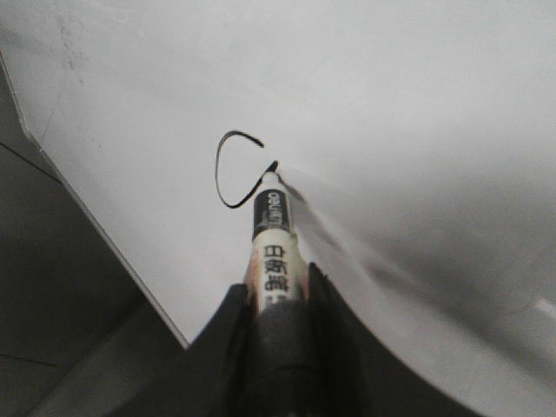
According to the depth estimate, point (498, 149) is 11.0 centimetres from the camera.
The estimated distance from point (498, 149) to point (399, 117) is 3.1 centimetres.
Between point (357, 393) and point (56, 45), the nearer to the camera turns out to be point (357, 393).
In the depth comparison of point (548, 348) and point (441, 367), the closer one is point (548, 348).
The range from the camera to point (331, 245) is 18.4 centimetres.
